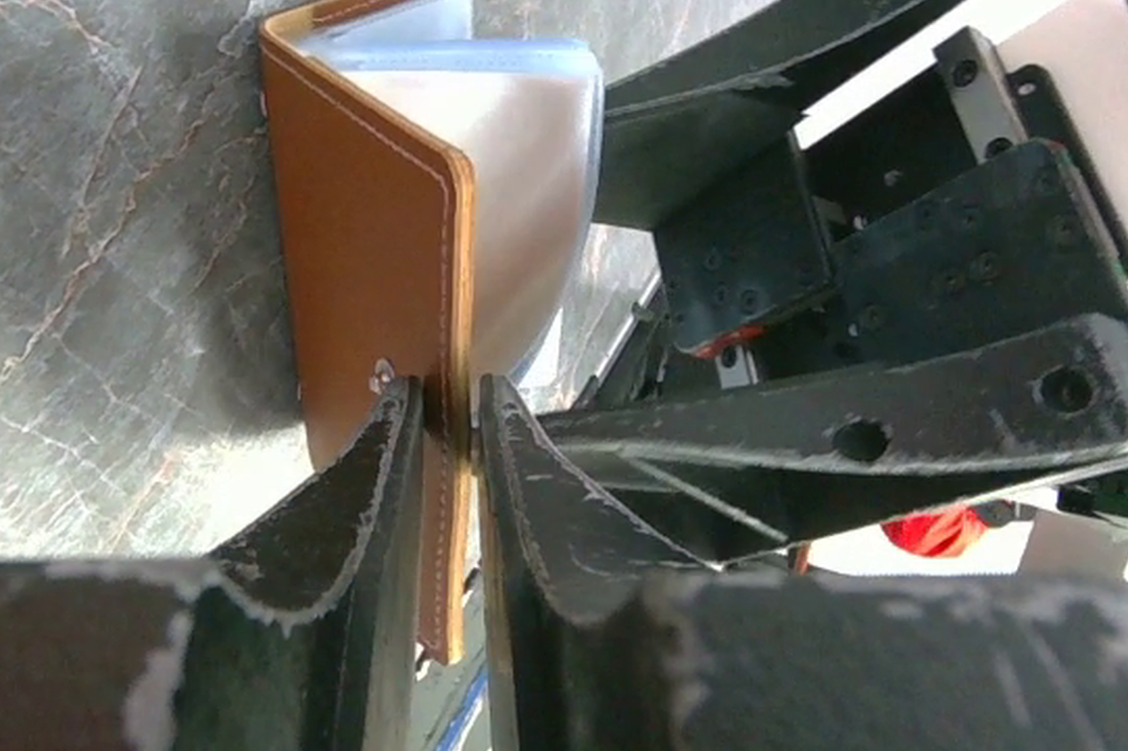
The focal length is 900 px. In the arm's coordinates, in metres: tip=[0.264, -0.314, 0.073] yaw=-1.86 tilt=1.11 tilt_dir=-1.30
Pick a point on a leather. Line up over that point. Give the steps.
Leather: pixel (376, 190)
Where the gripper would land: (164, 310)
Offset right in the image: about 0.007 m
Offset up in the image: about 0.030 m
Image right, in the arm's axes = (cos(yaw), sin(yaw)) = (cos(-1.86), sin(-1.86)) = (-0.285, -0.958)
Image up, in the arm's axes = (-sin(yaw), cos(yaw)) = (0.958, -0.285)
Move = offset right * image right + offset up * image up = 0.007 * (-0.285, -0.958) + 0.030 * (0.958, -0.285) = (0.027, -0.015) m
Target = tip + move = (0.264, -0.314) + (0.027, -0.015) = (0.291, -0.329) m
Distance to move = sqrt(0.027^2 + (-0.015)^2) = 0.031 m
Lined up before the move (within 0.02 m)? 0.031 >= 0.02, so no
